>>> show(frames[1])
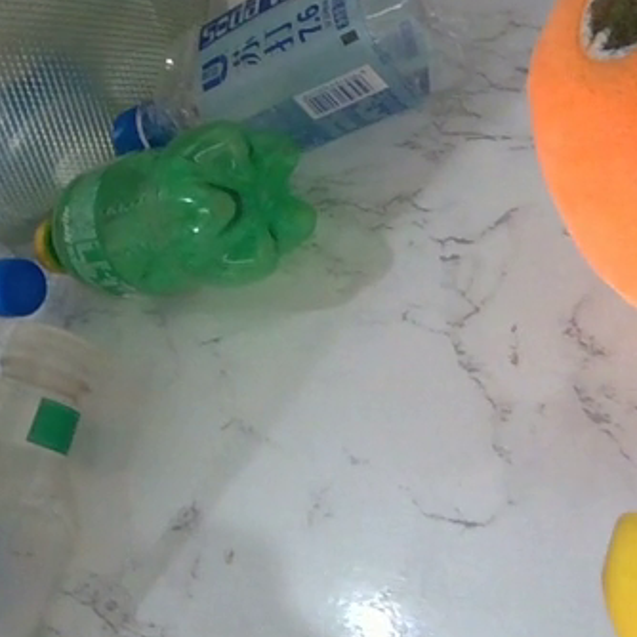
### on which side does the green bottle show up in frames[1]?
left

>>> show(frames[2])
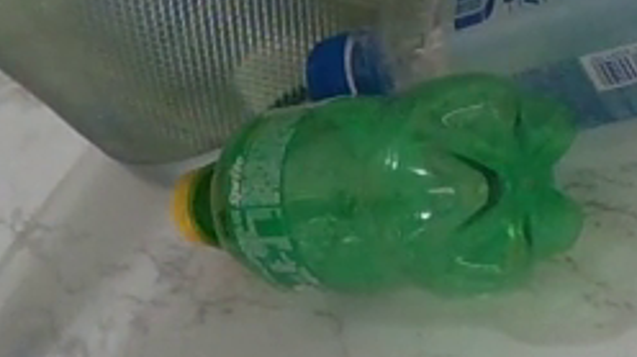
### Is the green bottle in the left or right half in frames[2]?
right

